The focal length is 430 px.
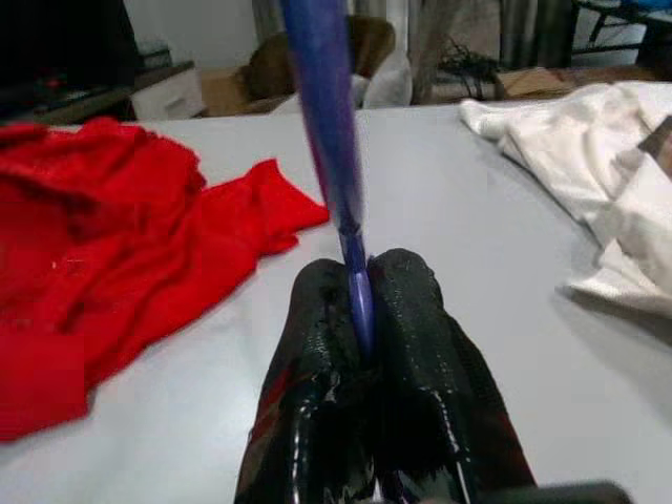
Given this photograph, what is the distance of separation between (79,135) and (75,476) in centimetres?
29.0

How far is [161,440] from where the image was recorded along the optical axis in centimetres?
20.5

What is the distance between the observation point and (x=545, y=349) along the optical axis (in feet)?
0.747

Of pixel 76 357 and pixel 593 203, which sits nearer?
pixel 76 357

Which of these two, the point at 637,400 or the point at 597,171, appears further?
the point at 597,171

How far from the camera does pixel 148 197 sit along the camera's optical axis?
0.359 m

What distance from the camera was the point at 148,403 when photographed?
0.224 m

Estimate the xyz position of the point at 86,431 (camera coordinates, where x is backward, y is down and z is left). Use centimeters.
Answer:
(-21.3, 9.1, 12.5)

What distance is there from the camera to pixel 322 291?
0.254 ft

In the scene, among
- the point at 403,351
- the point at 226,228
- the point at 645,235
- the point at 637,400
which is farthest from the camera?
the point at 226,228

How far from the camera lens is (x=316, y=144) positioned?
61 millimetres

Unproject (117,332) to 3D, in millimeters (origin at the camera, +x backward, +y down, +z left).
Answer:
(-250, 49, 128)

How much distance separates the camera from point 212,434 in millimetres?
205

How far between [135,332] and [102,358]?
0.024 meters

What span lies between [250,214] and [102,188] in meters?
0.118

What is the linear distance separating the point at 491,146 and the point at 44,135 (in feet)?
1.409

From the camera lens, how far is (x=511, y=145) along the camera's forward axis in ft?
1.410

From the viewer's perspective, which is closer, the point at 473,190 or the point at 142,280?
the point at 142,280

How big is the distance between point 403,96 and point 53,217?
104.3cm

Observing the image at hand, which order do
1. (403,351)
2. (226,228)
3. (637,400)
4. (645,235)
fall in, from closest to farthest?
1. (403,351)
2. (637,400)
3. (645,235)
4. (226,228)

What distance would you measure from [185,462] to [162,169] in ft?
0.917

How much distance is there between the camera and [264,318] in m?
0.271

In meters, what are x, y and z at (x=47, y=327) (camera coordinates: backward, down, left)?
(-0.247, 0.046, 0.167)
